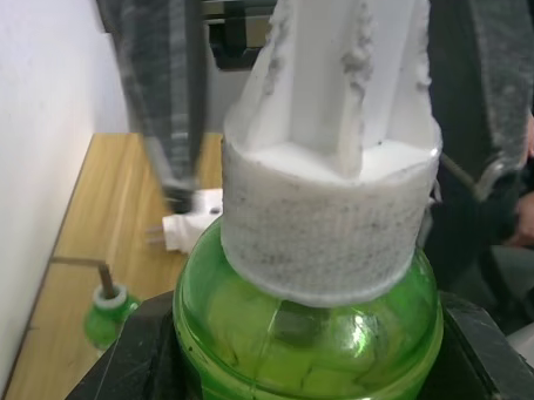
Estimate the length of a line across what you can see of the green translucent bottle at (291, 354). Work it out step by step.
Physical size ≈ 3.6 cm
Edge pixels: (179, 338), (425, 375)
Size in the image = √((425 − 179)² + (375 − 338)²) = 249 px
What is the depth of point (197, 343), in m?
0.066
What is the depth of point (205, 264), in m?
0.067
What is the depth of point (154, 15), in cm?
6.1
